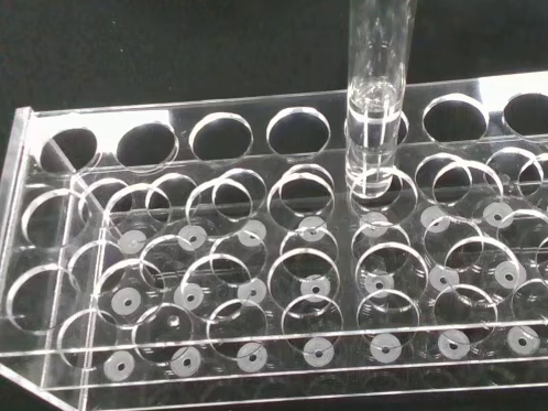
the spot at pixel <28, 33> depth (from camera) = 0.334 m
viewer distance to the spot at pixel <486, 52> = 0.303 m
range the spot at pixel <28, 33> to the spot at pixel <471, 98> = 0.227 m
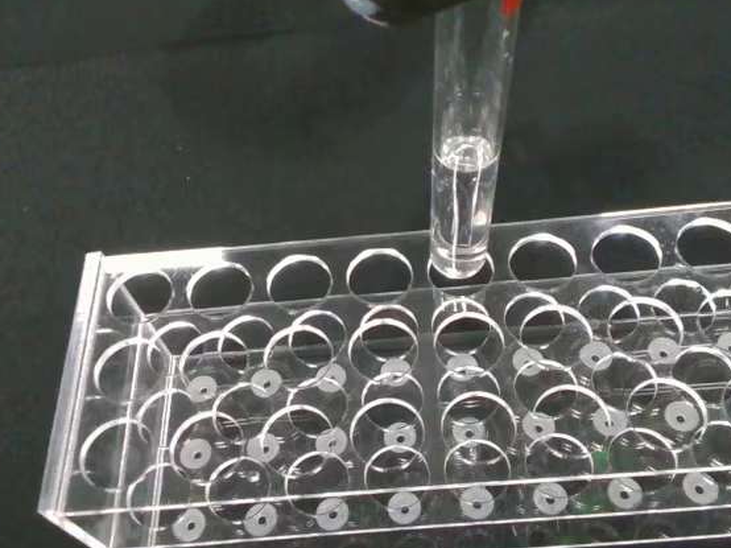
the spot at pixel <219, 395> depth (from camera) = 0.285 m
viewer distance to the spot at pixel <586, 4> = 0.394 m
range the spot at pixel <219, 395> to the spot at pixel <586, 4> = 0.259 m
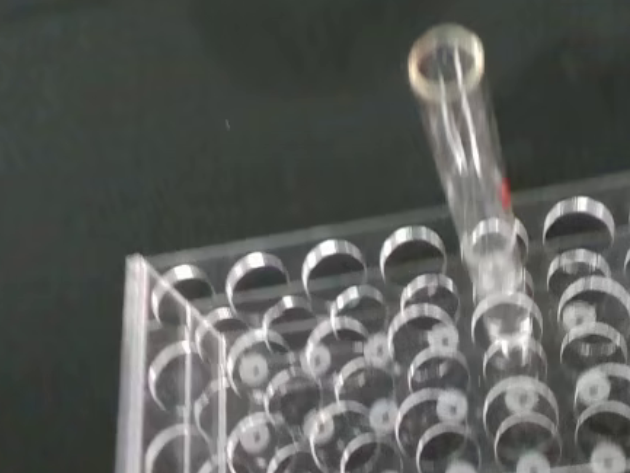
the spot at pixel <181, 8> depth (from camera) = 0.424 m
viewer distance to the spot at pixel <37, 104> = 0.421 m
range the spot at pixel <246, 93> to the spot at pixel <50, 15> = 0.119 m
